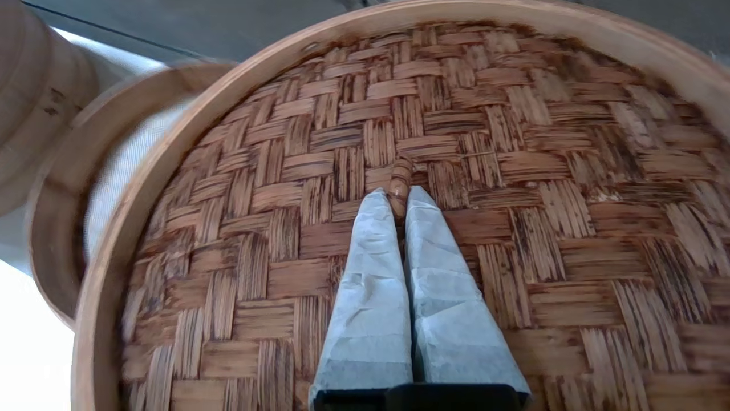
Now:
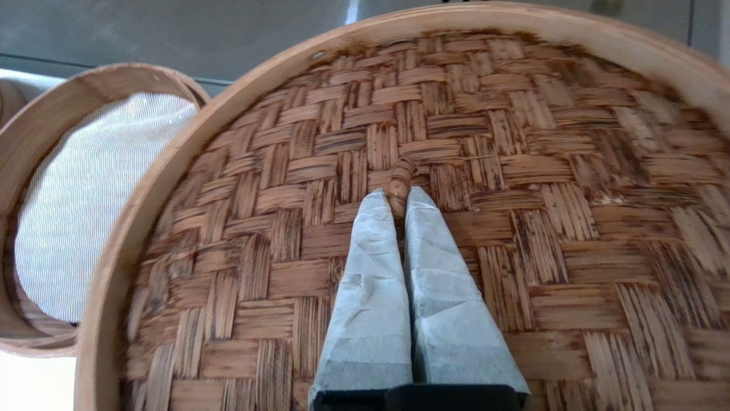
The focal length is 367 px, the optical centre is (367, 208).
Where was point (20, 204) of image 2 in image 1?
[93, 183]
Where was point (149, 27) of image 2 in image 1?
[228, 14]
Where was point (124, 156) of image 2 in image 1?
hidden
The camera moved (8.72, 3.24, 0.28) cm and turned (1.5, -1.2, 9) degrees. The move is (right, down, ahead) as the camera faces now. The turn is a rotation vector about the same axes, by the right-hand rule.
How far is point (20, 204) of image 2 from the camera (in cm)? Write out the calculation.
In image 1: (93, 183)
Lens distortion: small
Without the rotation = (93, 183) rotated by (-1.5, 1.2, -9) degrees = (105, 235)
Disparity in x = 105 − 20 = 85 px
Pixels from centre = 105 − 367 = -262 px
Depth = (focal length × move right − pixels from centre × move ahead) / disparity = (367 × 8.72 − (-262) × 0.28) / 85 = (3200.24 − (-73.36)) / 85 = 3273.6 / 85 = 38.5 cm
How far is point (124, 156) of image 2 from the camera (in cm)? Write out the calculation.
In image 1: hidden, so can't triangulate
Depth by eye ≈ 38.0 cm
